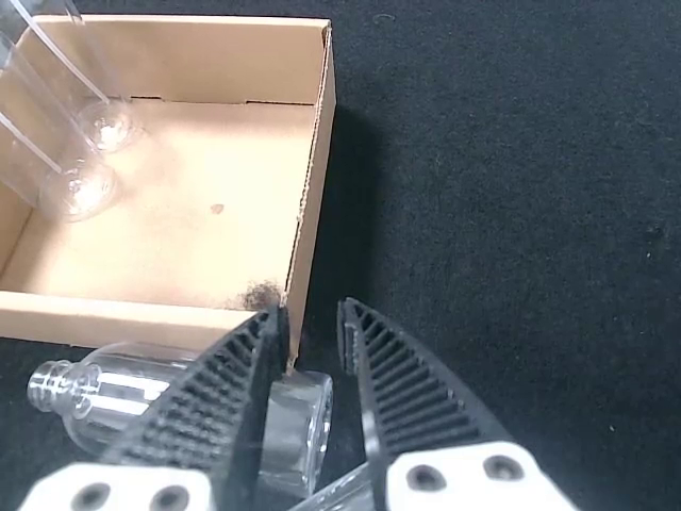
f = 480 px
* **the point at (452, 191) distance from viewpoint:** 23.6 centimeters
* **distance between the point at (625, 340) and the cardboard box seen at (315, 161):** 14.6 centimeters
* **distance from camera to the point at (619, 247):** 21.5 centimeters
* **the cardboard box seen at (315, 161) depth estimate:** 20.4 centimeters
* **the point at (625, 340) observed depth:** 19.7 centimeters
* **the point at (139, 216) camera range:** 24.2 centimeters
* **which farther the point at (102, 484) vs the point at (84, 397):** The point at (84, 397)
